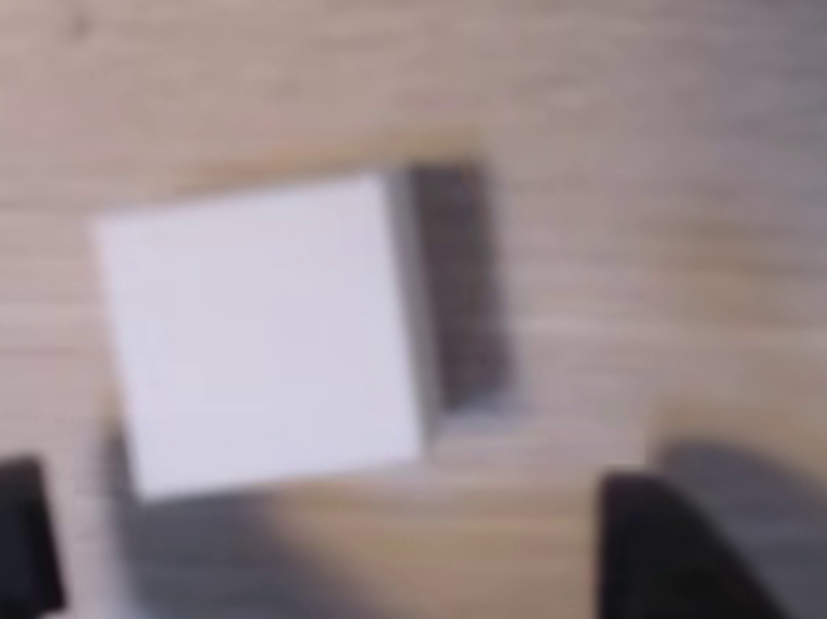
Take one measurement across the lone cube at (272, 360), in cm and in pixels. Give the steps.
Real size ≈ 3.3 cm
Endpoints: (247, 192), (290, 481)
Size in the image = √((290 - 247)² + (481 - 192)²) = 292 px
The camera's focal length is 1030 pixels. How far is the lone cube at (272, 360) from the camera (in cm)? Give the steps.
Distance from the camera = focal length · real size / size in the image = 1030 · 3.3 / 292 = 11.6 cm
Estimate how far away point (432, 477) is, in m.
0.139
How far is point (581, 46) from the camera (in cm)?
13.2
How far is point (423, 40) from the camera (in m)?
0.133
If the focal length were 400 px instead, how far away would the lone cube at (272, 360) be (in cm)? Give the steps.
Distance from the camera = focal length · real size / size in the image = 400 · 3.3 / 292 = 4.5 cm
